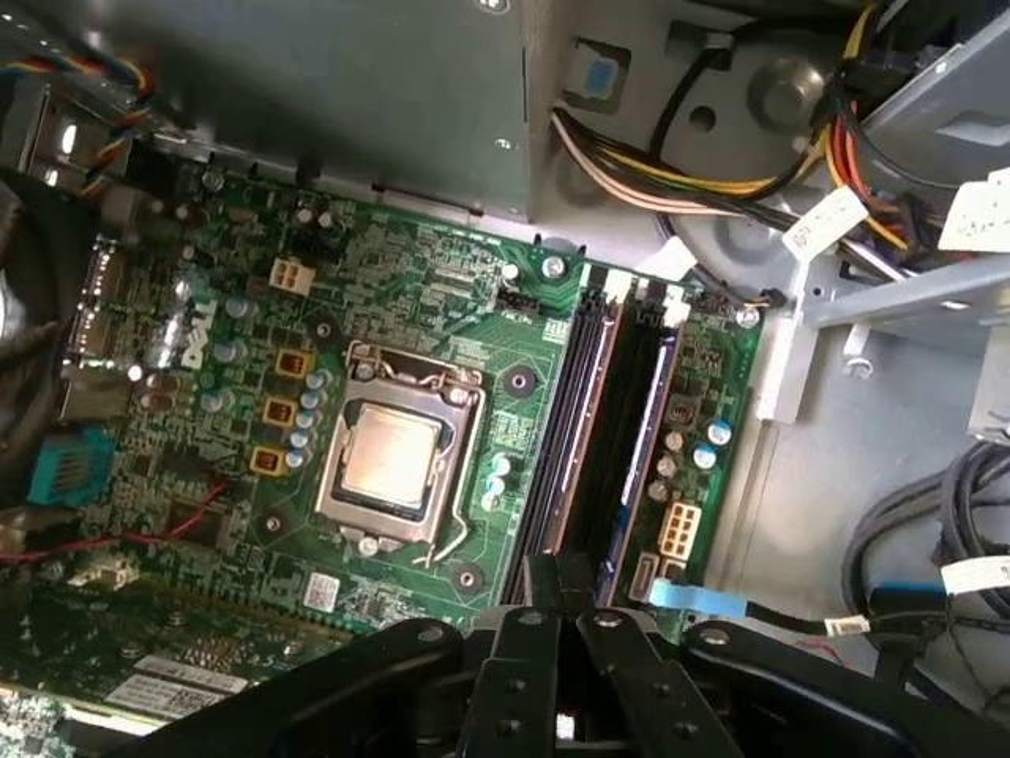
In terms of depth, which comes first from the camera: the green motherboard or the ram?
The ram
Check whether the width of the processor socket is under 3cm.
No
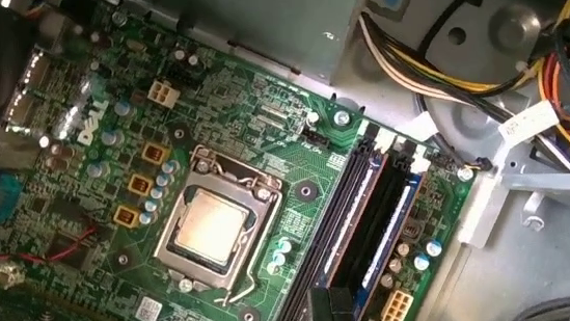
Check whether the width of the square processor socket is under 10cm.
Yes
